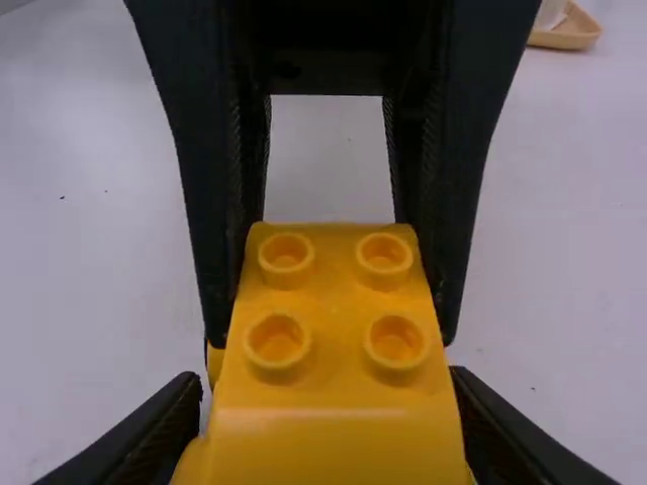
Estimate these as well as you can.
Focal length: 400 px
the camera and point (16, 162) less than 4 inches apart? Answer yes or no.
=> no
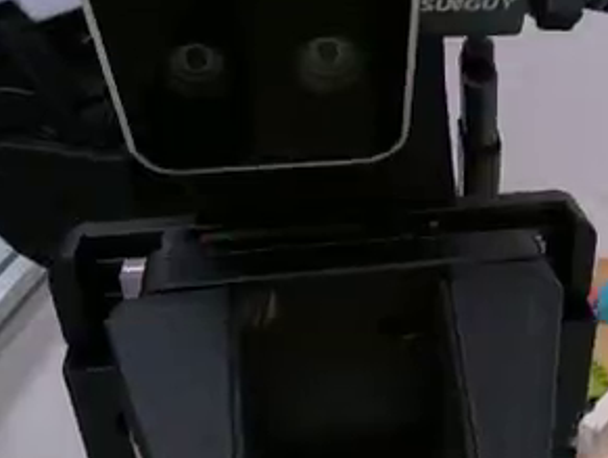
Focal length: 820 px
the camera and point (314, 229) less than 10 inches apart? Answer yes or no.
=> yes
